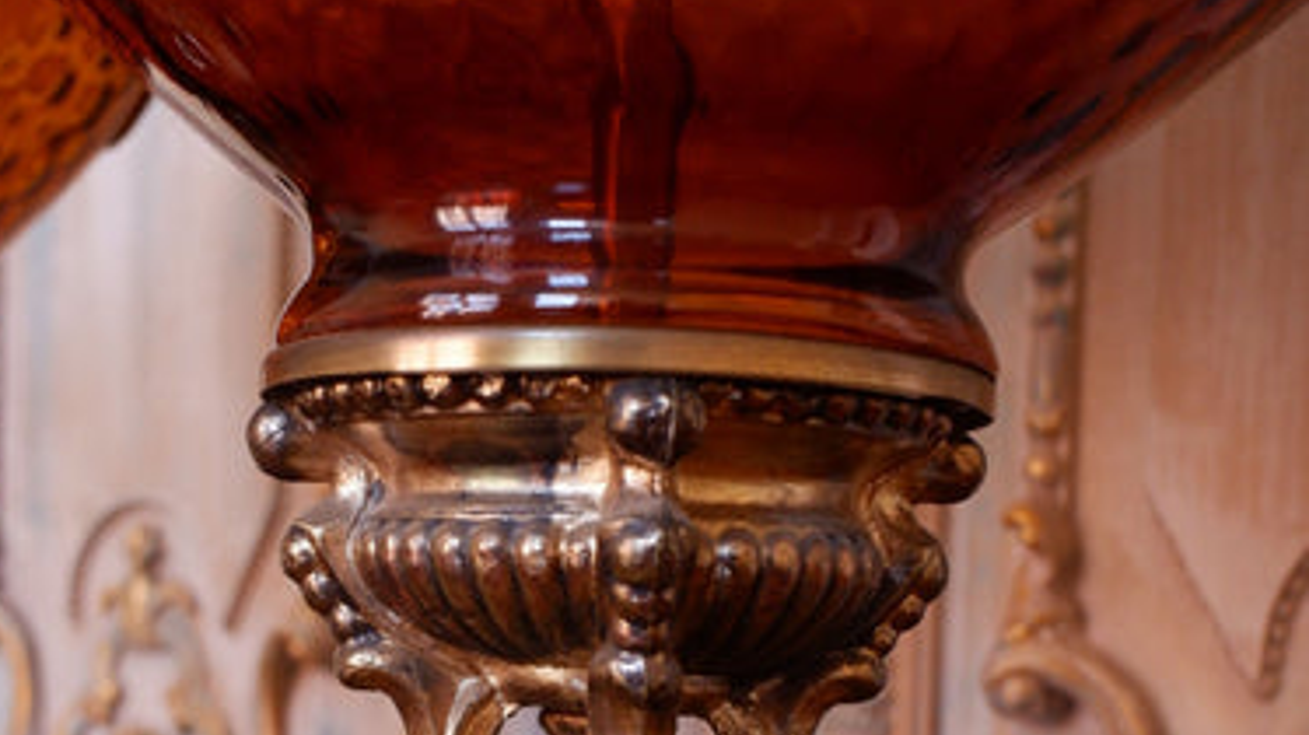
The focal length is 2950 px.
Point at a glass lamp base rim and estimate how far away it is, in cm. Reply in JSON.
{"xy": [635, 362], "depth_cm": 44.7}
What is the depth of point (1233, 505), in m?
0.71
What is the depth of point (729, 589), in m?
0.46
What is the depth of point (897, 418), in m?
0.47
